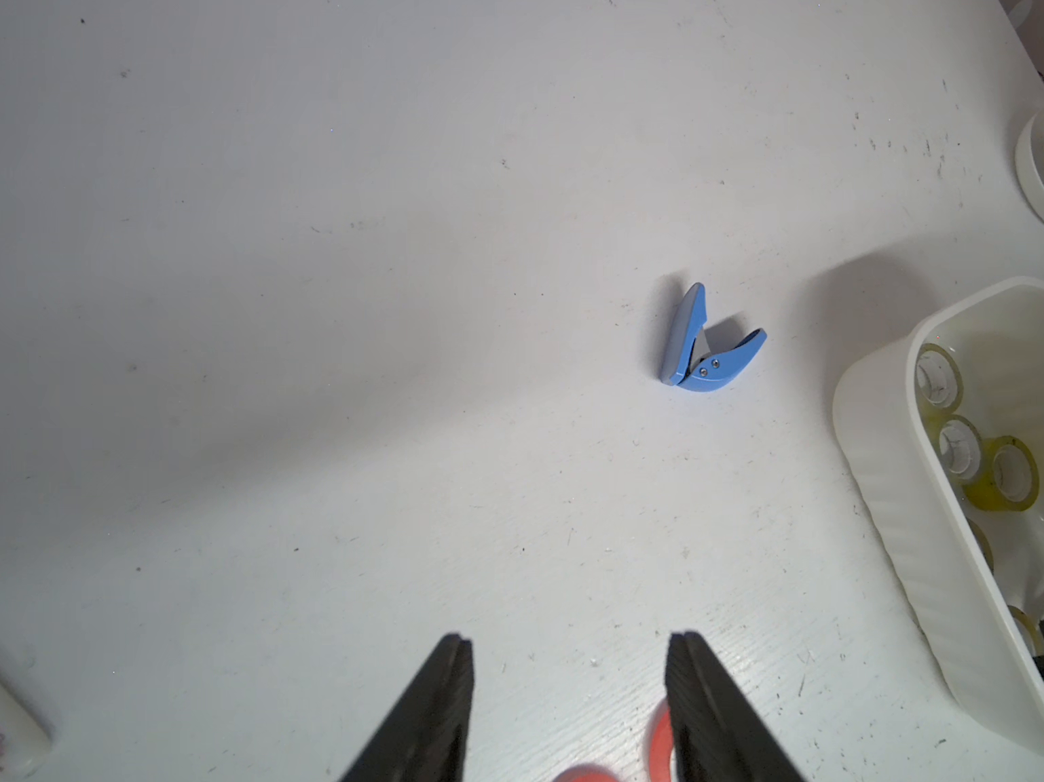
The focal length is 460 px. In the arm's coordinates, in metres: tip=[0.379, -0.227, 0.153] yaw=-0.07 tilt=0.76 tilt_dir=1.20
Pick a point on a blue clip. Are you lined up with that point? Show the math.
Blue clip: pixel (700, 371)
Where the gripper would land if lowered straight down: (497, 574)
Gap right in the image: about 0.105 m
Gap up in the image: about 0.100 m
Image right, in the arm's axes = (cos(yaw), sin(yaw)) = (cos(-0.07), sin(-0.07)) = (0.998, -0.070)
Image up, in the arm's axes = (-sin(yaw), cos(yaw)) = (0.070, 0.998)
Move = gap right * image right + gap up * image up = 0.105 * (0.998, -0.070) + 0.100 * (0.070, 0.998) = (0.112, 0.092) m
Target = tip + move = (0.379, -0.227) + (0.112, 0.092) = (0.491, -0.135) m
Distance to move = sqrt(0.112^2 + 0.092^2) = 0.145 m
Lined up (within 0.02 m)? 0.145 >= 0.02, so no
